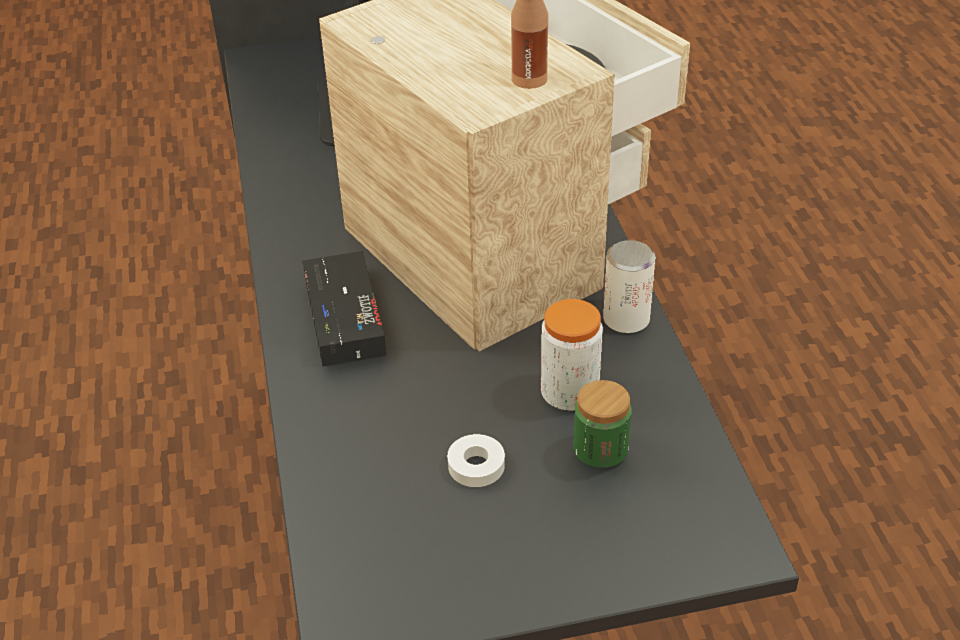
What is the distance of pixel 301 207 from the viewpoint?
6.542 ft

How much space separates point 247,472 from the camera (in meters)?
2.756

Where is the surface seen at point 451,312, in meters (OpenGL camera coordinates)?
(-0.040, 0.011, -1.746)

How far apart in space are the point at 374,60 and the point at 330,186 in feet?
1.438

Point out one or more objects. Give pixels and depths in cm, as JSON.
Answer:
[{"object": "jar", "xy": [602, 424], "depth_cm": 151.1}]

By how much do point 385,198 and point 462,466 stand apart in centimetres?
43.8

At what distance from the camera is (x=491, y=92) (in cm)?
156.2

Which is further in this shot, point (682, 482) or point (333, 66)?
point (333, 66)

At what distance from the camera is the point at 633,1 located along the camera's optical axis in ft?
14.295

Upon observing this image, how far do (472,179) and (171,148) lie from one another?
2.407m

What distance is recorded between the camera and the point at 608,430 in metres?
1.512

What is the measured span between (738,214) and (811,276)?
31.0cm

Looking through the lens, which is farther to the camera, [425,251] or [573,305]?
[425,251]

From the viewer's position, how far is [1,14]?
4.401 m

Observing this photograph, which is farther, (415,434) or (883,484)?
(883,484)

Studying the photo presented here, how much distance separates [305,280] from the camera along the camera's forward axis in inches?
72.75

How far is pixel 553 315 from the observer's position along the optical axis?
5.170 feet

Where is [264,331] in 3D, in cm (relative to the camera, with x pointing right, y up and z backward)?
(-30.9, -1.6, -177.3)
